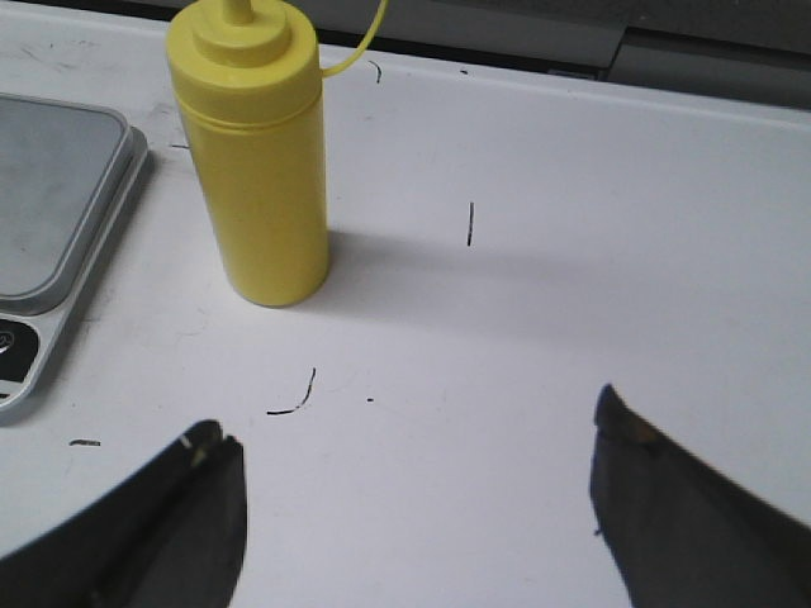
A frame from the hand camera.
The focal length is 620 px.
### Tell me the sideways offset of the bottle relative to the end effector.
0.064 m left.

### Please give the three-axis offset from the jaws to the scale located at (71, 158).
0.201 m left / 0.012 m up / 0.278 m forward.

### tell me up or down in the wrist image to point at the bottle
Up.

